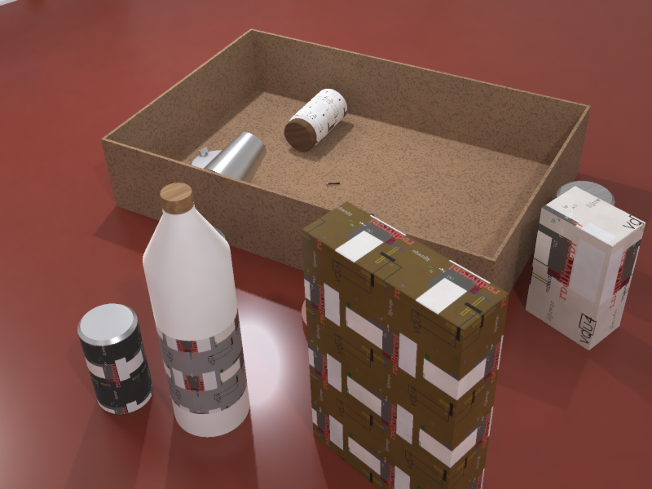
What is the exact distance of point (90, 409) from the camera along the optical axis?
40.61 inches

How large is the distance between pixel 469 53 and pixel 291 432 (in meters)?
0.965

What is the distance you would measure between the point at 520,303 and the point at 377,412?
36.7cm

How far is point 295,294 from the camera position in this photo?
3.858ft

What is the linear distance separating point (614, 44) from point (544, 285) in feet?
2.664

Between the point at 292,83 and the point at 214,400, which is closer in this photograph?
the point at 214,400

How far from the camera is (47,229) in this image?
4.274 feet

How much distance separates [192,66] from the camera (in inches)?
66.44

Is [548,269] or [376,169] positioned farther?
[376,169]

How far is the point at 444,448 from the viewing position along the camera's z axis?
800 millimetres

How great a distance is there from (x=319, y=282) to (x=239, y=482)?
0.268 metres

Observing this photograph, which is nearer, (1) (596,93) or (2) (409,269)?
(2) (409,269)

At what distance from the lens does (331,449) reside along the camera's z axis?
0.972 m

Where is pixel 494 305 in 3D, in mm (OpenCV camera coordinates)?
(138, 50, 717)

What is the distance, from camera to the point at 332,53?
147.4 centimetres

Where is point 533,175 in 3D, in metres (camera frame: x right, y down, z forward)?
(0.324, -0.108, 1.369)

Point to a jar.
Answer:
[315,120]

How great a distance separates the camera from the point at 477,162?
55.16 inches
